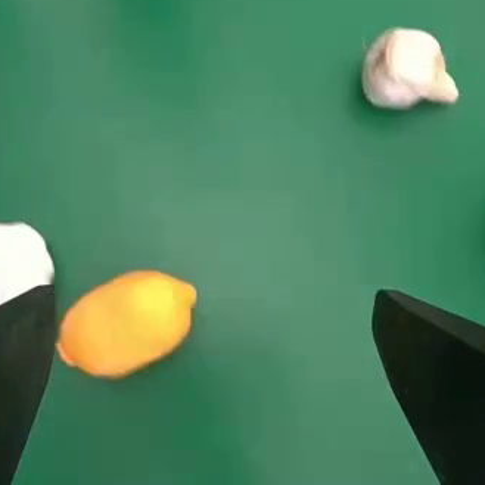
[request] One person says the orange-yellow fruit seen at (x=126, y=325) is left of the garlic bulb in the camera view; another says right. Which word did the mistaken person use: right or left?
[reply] Left
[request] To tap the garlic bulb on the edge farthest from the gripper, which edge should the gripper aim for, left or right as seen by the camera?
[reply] Left
